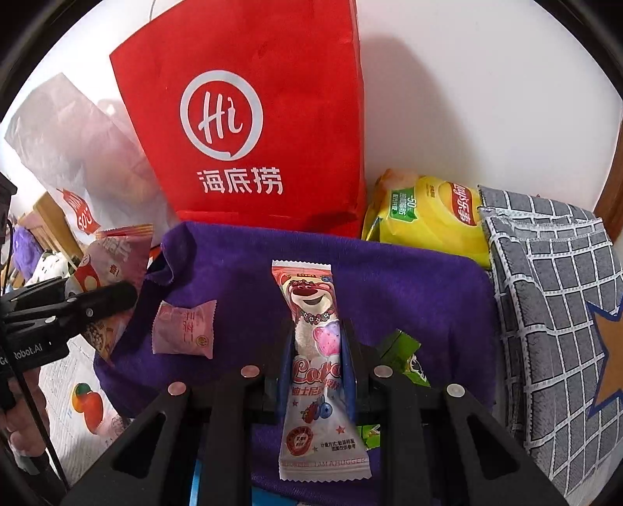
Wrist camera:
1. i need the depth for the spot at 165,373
Estimated at 175mm.
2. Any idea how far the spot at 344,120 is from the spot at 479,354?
Looks like 193mm.
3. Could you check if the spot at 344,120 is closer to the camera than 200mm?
yep
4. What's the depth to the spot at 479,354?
Approximately 137mm.
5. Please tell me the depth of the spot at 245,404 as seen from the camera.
About 64mm.
